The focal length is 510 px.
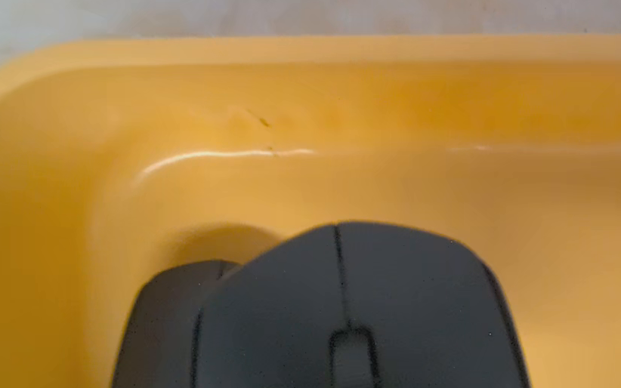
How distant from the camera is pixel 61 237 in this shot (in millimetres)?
173

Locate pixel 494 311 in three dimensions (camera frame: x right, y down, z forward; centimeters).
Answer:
(3.1, 1.8, 7.9)

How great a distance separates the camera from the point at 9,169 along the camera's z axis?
146mm

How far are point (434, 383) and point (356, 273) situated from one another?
21 millimetres

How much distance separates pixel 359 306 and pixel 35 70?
0.304 feet

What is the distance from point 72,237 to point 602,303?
0.181 meters

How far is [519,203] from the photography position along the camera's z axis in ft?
0.560

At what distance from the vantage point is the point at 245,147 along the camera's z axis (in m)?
0.182

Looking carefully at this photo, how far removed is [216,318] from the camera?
86 mm

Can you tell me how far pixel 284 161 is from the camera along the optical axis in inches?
7.17

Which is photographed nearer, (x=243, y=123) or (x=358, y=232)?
(x=358, y=232)

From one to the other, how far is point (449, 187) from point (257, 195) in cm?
6.8

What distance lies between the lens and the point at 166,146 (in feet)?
0.608

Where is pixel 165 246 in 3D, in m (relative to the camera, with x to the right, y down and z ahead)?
(-0.049, 0.018, 0.188)

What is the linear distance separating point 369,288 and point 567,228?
11.9cm

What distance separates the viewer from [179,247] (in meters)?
0.187

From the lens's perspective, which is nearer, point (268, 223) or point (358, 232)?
point (358, 232)

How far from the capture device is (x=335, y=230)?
0.284ft

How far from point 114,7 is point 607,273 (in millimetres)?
192

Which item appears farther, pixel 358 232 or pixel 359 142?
pixel 359 142

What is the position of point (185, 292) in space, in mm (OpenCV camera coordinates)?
(-38, 30, 170)
